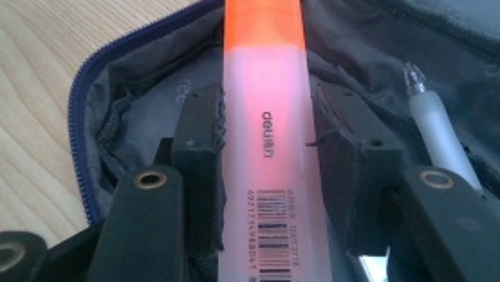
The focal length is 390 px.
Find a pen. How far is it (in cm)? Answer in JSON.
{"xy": [448, 154], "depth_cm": 13.6}
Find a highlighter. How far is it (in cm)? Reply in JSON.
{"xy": [275, 272], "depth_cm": 7.2}
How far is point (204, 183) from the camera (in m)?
0.073
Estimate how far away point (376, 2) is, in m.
0.165
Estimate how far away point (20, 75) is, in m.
0.203
